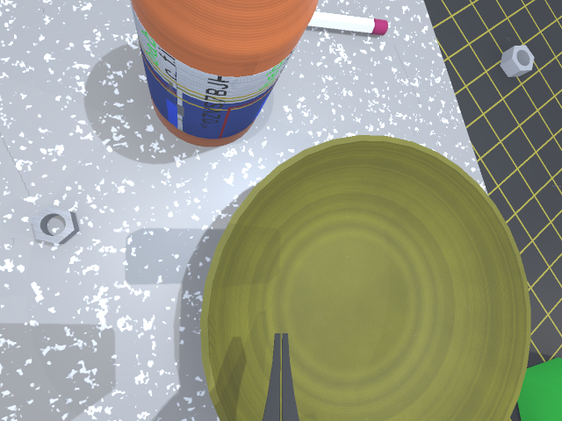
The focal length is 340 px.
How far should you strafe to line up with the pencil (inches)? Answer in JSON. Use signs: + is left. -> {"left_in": -1.7}
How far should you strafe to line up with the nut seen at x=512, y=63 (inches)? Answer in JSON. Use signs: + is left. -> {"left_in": -6.6}
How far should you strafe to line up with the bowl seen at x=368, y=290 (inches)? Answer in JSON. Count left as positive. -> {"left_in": -2.0}
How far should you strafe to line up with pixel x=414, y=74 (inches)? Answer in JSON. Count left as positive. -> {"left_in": -3.6}
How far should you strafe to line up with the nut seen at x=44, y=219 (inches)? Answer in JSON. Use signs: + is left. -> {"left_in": 4.4}
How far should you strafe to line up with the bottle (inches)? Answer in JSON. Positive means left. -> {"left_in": 0.8}
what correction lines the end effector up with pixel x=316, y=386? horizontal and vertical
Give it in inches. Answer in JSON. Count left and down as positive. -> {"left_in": -0.8, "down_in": 2.5}
